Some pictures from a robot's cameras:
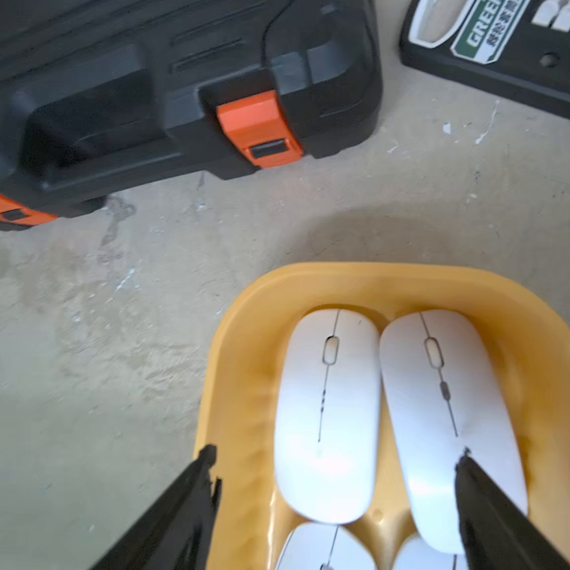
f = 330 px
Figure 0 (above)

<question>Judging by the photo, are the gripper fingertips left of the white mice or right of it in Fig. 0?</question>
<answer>Left</answer>
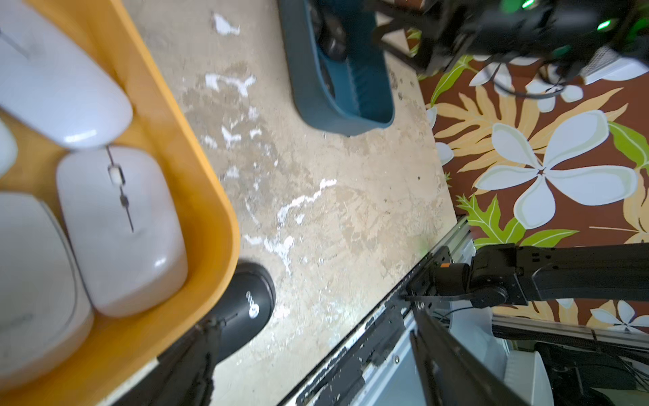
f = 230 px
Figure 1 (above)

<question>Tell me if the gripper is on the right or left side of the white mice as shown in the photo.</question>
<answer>Right</answer>
